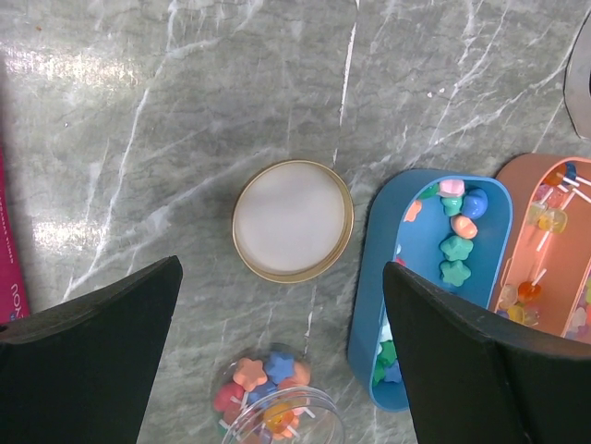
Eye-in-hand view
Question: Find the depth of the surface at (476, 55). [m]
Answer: 0.26 meters

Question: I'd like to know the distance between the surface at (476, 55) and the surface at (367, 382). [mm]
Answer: 255 millimeters

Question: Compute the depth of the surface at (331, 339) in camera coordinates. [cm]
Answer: 30 centimeters

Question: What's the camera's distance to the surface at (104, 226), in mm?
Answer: 211 millimeters

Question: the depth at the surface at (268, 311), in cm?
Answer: 27 centimeters

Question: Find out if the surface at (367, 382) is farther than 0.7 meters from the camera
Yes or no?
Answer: no

